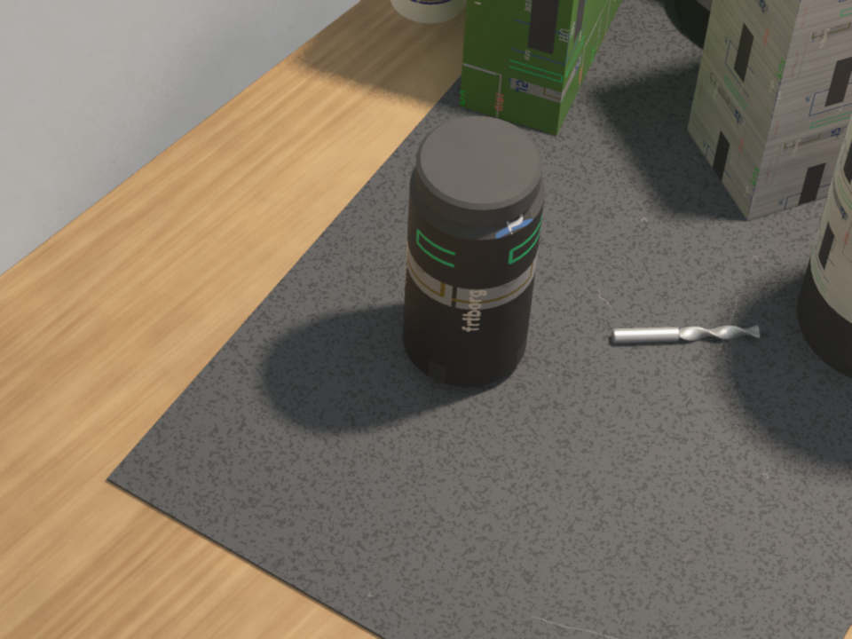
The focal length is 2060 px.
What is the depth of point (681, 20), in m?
1.20
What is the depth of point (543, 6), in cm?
107.9
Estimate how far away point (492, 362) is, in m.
1.02
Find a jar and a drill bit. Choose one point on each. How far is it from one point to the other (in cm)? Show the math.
Jar: pixel (471, 250), depth ≈ 94.9 cm
Drill bit: pixel (678, 334), depth ≈ 105.8 cm
Offset across the image ≈ 11.6 cm
Depth offset = 105.8 − 94.9 = 10.9 cm
Straight-line distance = √(offset across the image² + depth offset²) = √(11.6² + 10.9²) = 15.9 cm
